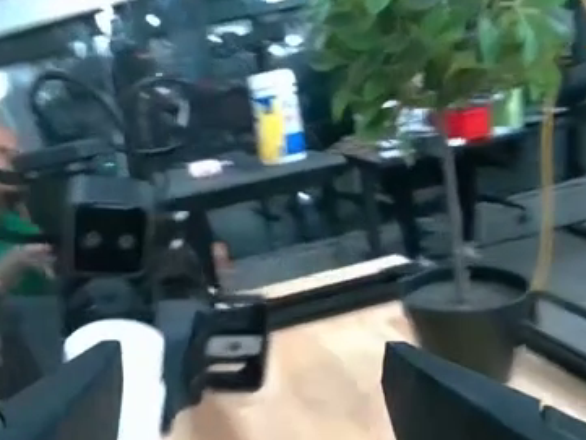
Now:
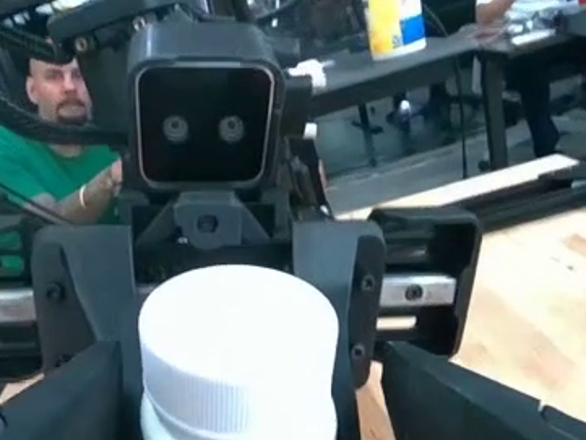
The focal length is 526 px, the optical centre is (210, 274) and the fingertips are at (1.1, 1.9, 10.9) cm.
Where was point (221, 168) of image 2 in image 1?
[119, 264]
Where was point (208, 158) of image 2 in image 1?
[111, 258]
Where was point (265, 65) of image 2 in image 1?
[145, 209]
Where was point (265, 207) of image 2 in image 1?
[145, 289]
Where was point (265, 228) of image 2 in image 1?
[145, 302]
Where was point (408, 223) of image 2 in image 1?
[234, 303]
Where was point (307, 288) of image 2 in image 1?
[158, 340]
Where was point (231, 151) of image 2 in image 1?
[125, 255]
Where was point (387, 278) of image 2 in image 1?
[217, 337]
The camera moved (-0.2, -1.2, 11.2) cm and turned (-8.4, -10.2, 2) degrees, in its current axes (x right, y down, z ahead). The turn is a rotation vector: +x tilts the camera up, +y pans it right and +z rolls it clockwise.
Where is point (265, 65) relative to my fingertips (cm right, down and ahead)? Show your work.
Match in image 1: (145, 209)
Lens distortion: small
With the camera's turn undone = (145, 209) rotated by (8.4, 10.2, -2) degrees = (235, 130)
Shift in y = 130 - 65 = 65 px
Pixels from centre = 130 - 274 = -144 px
Depth = (focal length × move down - pixels from centre × move ahead) / shift = (526 × (-1.2) - (-144) × 11.2) / 65 = (-631.2 - (-1612.8)) / 65 = 981.6 / 65 = 15.1 cm
Right of the camera = (x - centre x) × depth / focal length = (265 - 210) × 15.1 / 526 = 1.6 cm
Down from the camera = (y - centre y) × depth / focal length = (65 - 274) × 15.1 / 526 = -6.0 cm
From the fingertips = (right, down, depth) - fingertips = (1.6, -6.0, 15.1) - (1.1, 1.9, 10.9) = (0.5, -7.9, 4.2) cm
Between the fingers? no
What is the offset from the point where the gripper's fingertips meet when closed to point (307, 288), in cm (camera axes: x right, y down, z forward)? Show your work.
Match in image 1: (158, 340)
Lens distortion: small
With the camera's turn undone = (158, 340) rotated by (8.4, 10.2, -2) degrees = (253, 262)
Shift in x = 253 - 307 = -54 px
Pixels from centre = 253 - 210 = 43 px
Depth = (focal length × move right - pixels from centre × move ahead) / shift = (526 × (-0.2) - 43 × 11.2) / (-54) = (-105.2 - 481.6) / (-54) = -586.8 / (-54) = 10.9 cm
Right of the camera = (x - centre x) × depth / focal length = (307 - 210) × 10.9 / 526 = 2.0 cm
Down from the camera = (y - centre y) × depth / focal length = (288 - 274) × 10.9 / 526 = 0.3 cm
From the fingertips = (right, down, depth) - fingertips = (2.0, 0.3, 10.9) - (1.1, 1.9, 10.9) = (0.9, -1.6, 0.0) cm
Between the fingers? maybe
